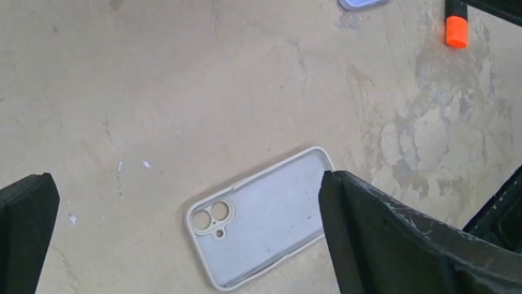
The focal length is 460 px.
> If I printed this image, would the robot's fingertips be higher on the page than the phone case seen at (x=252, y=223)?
Yes.
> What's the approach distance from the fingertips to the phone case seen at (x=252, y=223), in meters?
The approach-axis offset between the TCP and the phone case seen at (x=252, y=223) is 0.110m.
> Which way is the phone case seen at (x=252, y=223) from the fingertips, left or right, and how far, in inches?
Measured left/right from the fingertips, the phone case seen at (x=252, y=223) sits 1.6in to the right.
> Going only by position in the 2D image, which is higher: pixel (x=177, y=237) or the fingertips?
The fingertips are higher in the 2D image.
